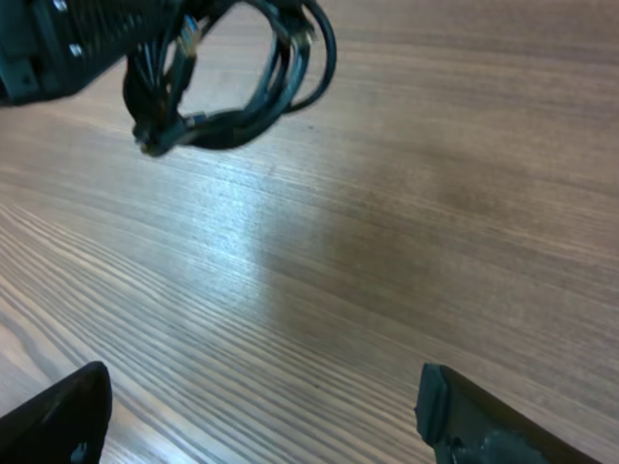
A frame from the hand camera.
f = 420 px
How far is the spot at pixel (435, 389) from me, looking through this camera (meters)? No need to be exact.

around 0.09 meters

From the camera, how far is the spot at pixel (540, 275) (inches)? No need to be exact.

around 12 inches

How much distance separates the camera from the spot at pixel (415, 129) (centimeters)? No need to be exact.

around 36 centimeters

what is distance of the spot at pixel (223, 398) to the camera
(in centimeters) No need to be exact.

around 33 centimeters

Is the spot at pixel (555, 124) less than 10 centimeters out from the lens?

no

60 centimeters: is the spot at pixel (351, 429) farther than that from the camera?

no

